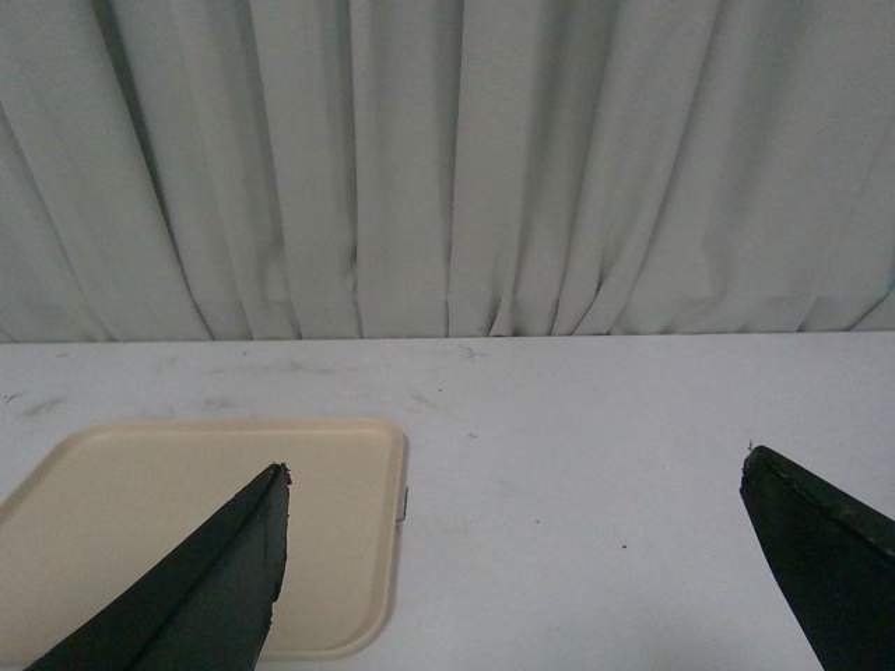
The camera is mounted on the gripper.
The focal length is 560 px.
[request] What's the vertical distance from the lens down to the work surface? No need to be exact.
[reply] 337mm
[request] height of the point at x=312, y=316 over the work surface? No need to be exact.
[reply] 41mm
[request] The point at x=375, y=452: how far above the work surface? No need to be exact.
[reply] 0mm
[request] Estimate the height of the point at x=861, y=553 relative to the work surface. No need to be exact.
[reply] 274mm
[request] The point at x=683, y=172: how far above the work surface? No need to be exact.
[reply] 195mm
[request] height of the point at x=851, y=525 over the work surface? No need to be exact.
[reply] 275mm
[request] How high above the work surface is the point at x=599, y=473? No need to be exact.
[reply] 0mm
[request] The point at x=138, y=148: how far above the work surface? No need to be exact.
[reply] 225mm
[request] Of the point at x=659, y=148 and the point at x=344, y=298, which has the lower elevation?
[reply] the point at x=344, y=298
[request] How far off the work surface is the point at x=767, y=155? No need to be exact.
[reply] 211mm
